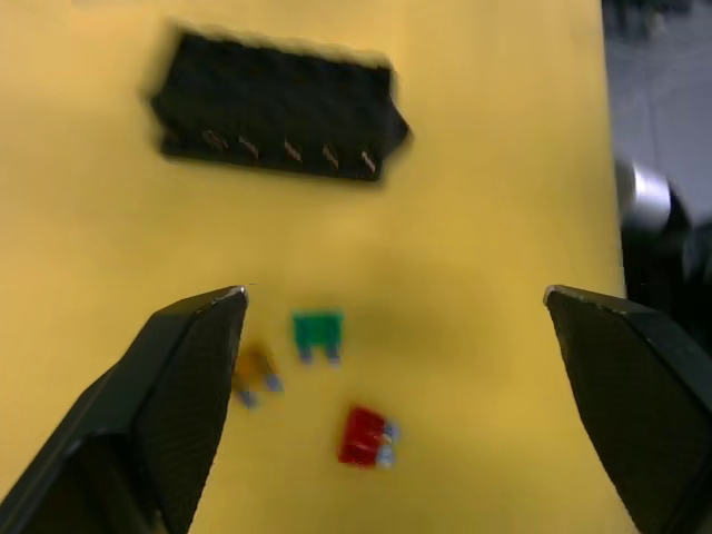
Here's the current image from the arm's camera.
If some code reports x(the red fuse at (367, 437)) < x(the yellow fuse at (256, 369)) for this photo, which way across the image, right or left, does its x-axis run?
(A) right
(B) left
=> (B) left
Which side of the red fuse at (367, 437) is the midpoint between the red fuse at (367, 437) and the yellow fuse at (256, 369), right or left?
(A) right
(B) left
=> (B) left
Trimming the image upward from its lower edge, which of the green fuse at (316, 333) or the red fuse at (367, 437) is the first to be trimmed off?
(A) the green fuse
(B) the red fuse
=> (B) the red fuse
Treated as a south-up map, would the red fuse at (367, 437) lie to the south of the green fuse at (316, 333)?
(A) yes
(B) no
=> (B) no
